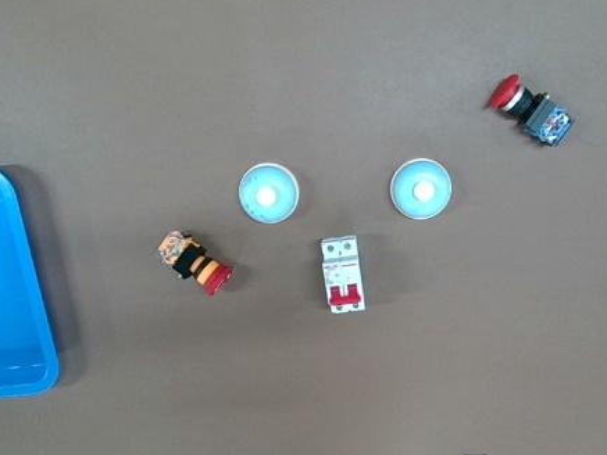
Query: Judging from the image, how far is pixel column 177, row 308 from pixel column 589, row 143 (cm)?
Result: 48.7 cm
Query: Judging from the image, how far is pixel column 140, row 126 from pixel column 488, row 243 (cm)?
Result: 39.6 cm
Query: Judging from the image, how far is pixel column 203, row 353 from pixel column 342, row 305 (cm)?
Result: 19.5 cm
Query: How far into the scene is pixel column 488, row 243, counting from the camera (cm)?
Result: 57.7 cm
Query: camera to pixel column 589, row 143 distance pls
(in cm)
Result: 55.0 cm
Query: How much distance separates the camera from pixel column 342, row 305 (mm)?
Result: 538 mm
